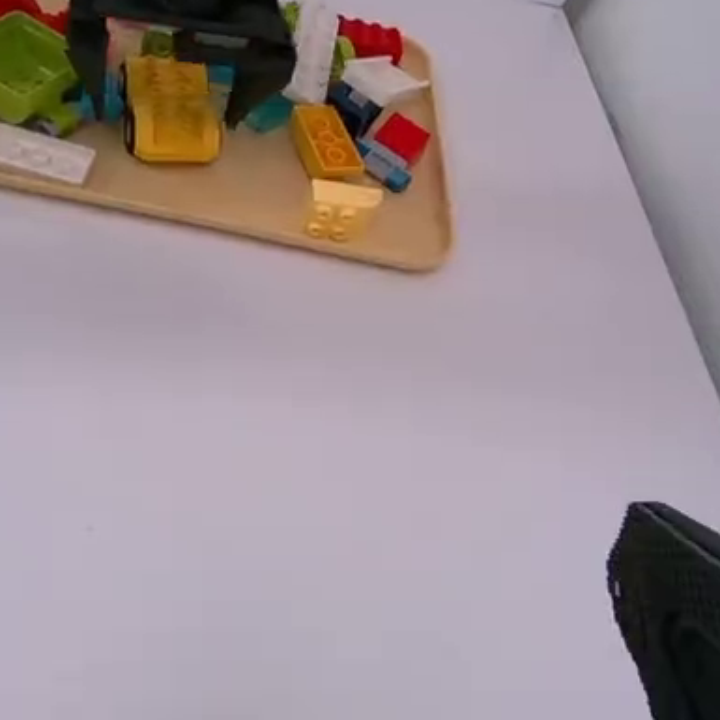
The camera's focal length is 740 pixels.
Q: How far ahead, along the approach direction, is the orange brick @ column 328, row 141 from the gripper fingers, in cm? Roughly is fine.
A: 44 centimeters
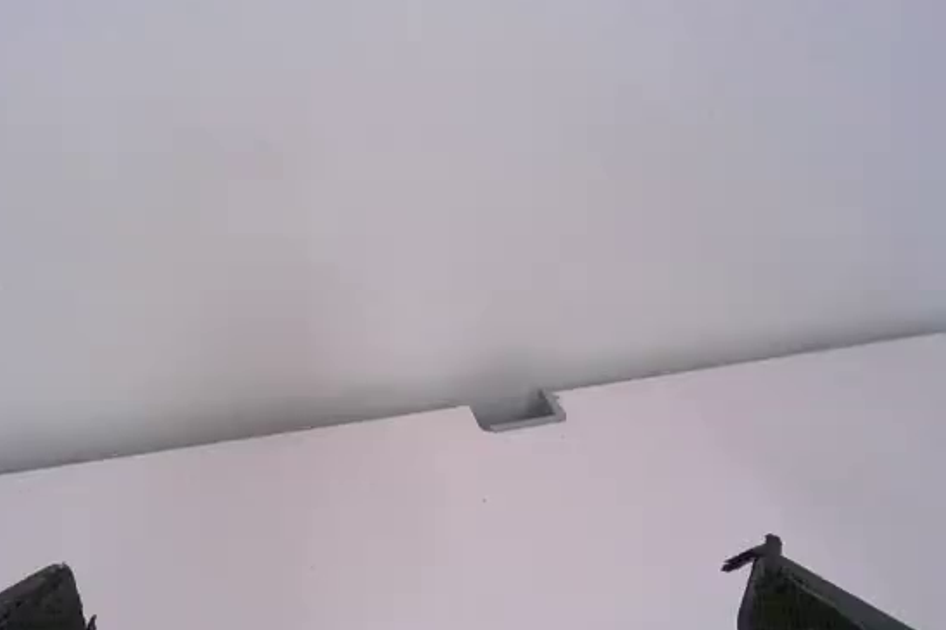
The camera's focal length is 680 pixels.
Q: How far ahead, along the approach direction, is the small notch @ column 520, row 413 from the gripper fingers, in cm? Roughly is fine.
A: 38 centimeters
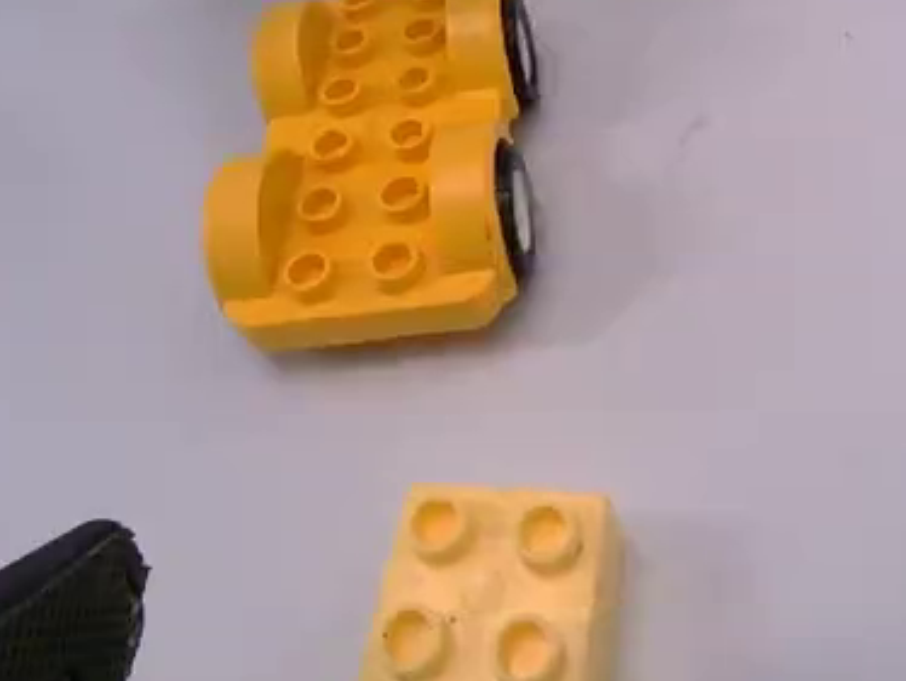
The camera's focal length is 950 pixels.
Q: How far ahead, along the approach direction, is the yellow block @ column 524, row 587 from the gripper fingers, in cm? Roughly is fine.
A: 3 centimeters
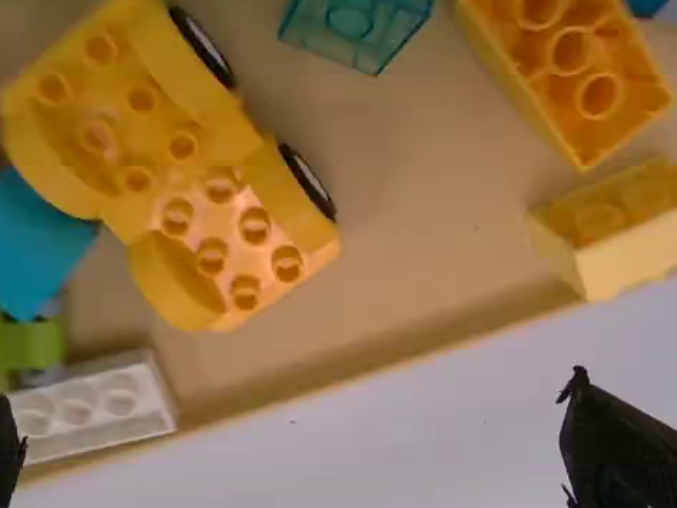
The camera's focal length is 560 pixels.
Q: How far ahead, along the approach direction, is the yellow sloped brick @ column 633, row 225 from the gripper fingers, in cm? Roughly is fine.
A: 8 centimeters
